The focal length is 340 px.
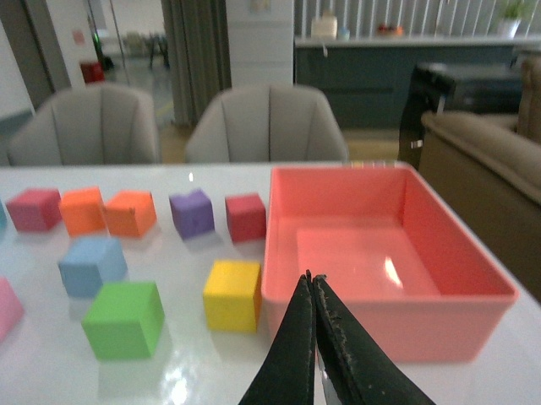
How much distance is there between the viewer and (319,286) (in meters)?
0.090

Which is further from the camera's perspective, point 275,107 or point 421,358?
point 275,107

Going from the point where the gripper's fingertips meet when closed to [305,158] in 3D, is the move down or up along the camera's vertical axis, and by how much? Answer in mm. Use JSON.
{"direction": "up", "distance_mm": 176}

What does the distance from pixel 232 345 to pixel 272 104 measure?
2.730ft

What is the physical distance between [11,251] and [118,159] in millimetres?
575

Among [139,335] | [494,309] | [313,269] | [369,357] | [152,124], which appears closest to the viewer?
[369,357]

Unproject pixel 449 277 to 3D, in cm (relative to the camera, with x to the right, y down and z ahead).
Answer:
(23.3, 9.3, 43.8)

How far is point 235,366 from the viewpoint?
14.70 inches

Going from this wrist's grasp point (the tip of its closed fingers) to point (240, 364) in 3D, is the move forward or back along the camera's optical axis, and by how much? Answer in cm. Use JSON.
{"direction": "forward", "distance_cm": 27.5}

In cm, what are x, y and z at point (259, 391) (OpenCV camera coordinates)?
(-0.2, 3.3, 6.0)

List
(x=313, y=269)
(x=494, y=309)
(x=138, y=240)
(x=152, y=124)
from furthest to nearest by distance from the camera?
(x=152, y=124), (x=138, y=240), (x=313, y=269), (x=494, y=309)

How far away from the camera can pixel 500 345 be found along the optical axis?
390 millimetres

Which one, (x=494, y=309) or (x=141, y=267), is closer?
(x=494, y=309)

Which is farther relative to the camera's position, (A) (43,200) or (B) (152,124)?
(B) (152,124)

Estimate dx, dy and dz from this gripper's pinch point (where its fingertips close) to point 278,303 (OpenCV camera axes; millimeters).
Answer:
(-1, 70, 219)

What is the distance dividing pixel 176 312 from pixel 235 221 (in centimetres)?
17.3

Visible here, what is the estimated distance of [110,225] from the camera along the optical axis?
23.18 inches

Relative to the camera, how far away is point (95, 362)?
38.1 cm

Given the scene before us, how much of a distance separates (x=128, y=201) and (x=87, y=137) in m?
0.642

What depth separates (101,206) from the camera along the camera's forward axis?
600 mm

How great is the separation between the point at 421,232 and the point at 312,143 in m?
0.583

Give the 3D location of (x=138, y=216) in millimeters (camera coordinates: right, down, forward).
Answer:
(-229, 17, 578)

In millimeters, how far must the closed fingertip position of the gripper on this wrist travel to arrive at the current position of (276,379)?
40

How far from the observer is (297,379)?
62 millimetres

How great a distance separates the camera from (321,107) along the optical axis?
1.032 meters

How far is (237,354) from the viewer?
387 millimetres

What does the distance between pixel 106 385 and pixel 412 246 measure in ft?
1.544
